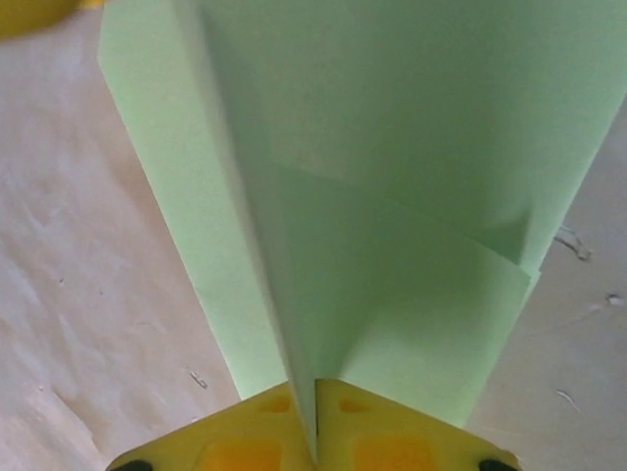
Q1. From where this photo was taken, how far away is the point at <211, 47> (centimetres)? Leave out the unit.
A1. 9.8

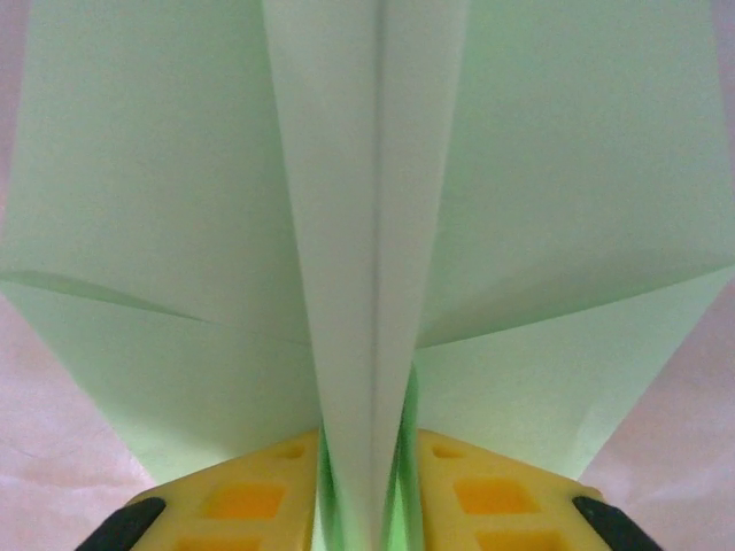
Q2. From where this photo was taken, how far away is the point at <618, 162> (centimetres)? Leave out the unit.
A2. 8.2

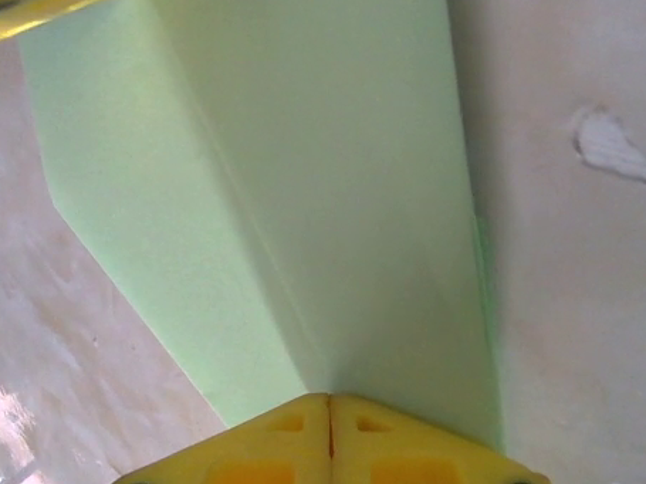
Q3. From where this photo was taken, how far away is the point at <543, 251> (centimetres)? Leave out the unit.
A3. 6.6

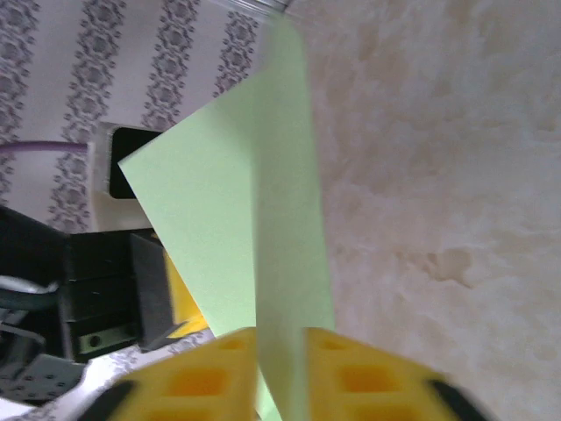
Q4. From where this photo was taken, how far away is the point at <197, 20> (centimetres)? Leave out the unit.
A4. 72.6

